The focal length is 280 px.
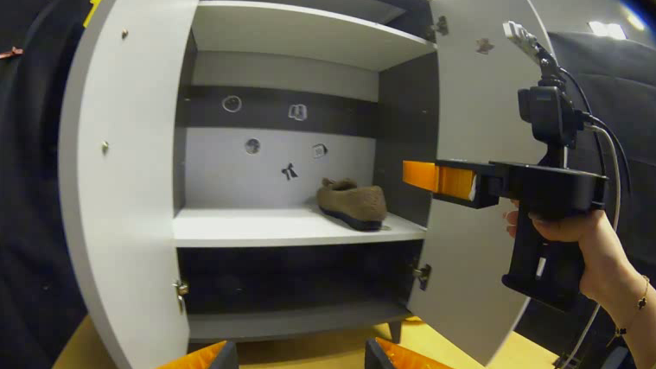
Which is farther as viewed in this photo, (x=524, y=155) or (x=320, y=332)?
(x=320, y=332)

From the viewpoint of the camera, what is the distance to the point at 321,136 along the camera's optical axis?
70.6cm

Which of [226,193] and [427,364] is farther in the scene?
[226,193]

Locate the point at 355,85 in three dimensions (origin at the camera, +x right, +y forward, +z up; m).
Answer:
(0.080, 0.718, 0.313)

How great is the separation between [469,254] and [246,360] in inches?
19.46

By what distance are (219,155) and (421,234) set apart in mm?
497

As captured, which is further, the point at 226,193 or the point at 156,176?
the point at 226,193

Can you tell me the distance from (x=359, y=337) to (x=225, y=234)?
1.423 feet

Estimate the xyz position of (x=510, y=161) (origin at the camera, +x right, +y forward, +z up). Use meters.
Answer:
(0.277, 0.353, 0.049)

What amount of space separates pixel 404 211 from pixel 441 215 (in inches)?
5.14

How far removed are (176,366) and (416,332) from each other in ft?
2.176

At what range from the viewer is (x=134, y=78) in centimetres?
17.2

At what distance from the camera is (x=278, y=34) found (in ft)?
1.700

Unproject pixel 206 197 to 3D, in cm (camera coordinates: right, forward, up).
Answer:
(-29.6, 62.5, -3.1)

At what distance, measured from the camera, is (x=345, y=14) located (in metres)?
0.659

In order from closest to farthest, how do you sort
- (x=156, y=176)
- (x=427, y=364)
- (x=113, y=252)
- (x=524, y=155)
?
(x=427, y=364) < (x=113, y=252) < (x=156, y=176) < (x=524, y=155)

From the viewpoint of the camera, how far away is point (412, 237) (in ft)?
1.655

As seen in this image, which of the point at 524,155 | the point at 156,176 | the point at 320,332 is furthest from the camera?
the point at 320,332

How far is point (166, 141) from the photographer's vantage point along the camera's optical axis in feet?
1.009

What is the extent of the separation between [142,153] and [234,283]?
461 millimetres

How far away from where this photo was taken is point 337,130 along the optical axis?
719 mm

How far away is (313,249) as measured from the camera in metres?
0.724

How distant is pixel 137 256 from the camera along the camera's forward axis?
198mm
